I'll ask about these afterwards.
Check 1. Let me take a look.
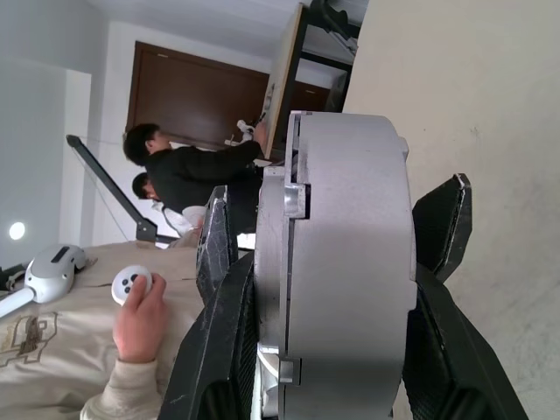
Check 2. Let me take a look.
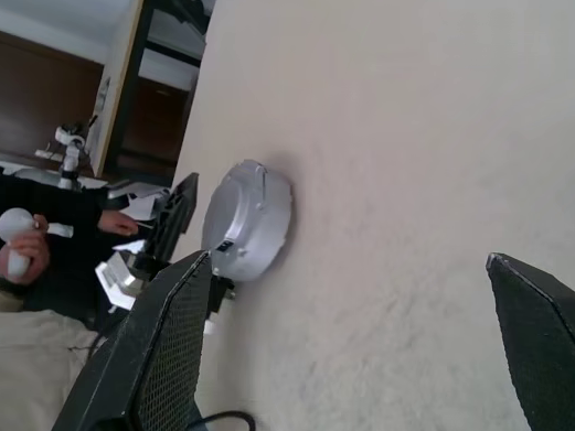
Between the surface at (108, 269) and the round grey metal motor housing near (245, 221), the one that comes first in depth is the round grey metal motor housing near (245, 221).
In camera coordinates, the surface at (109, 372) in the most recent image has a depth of seven centimetres.
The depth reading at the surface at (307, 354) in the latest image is twenty-seven centimetres.
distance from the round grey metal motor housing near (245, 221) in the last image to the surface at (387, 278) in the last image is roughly thirteen centimetres
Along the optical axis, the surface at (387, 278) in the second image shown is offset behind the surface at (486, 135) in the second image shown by four centimetres.
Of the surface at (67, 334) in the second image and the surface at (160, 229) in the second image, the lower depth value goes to the surface at (160, 229) in the second image.
